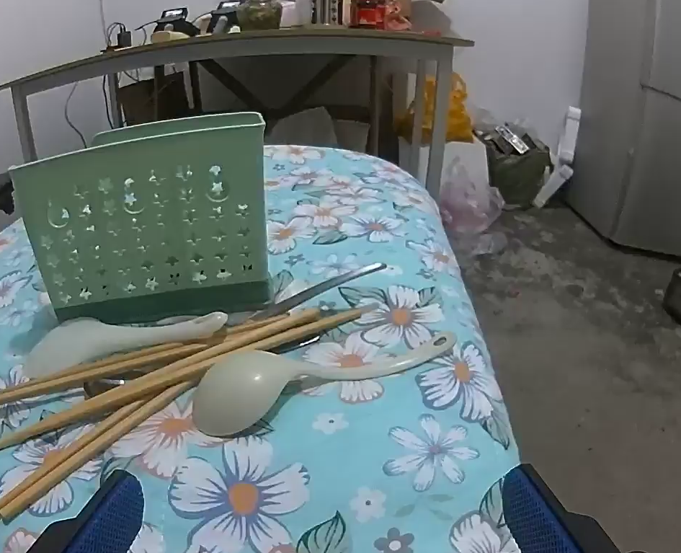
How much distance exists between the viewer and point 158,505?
7.21 inches

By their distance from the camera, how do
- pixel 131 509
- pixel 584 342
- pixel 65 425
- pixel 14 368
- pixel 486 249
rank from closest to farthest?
pixel 131 509 → pixel 65 425 → pixel 14 368 → pixel 584 342 → pixel 486 249

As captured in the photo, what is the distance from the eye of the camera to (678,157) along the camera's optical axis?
145.3cm

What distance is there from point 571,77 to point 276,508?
7.922 ft

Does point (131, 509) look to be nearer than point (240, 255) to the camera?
Yes

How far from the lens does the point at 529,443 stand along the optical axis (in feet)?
2.687

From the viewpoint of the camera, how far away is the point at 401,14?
1553 millimetres

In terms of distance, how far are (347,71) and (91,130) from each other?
4.410 ft

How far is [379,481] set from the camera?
20.3cm

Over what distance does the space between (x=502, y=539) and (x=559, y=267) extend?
5.004ft

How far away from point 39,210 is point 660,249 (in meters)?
2.208

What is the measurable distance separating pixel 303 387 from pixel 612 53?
6.926 ft

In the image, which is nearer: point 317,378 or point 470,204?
point 317,378

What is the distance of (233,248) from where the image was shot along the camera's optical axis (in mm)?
313

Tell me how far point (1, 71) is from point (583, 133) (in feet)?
8.622

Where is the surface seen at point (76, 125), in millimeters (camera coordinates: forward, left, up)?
(1866, 1305, 823)

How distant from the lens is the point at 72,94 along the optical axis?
5.915 ft

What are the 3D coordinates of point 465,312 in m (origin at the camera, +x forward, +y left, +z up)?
(0.347, -0.101, -0.027)

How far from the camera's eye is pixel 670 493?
0.672 m

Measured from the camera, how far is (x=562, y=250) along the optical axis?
1641 millimetres

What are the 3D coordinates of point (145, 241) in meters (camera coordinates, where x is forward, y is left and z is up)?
(0.294, 0.137, 0.028)

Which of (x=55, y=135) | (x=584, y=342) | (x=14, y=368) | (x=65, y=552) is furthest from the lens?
(x=55, y=135)

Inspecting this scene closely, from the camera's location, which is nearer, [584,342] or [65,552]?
[65,552]
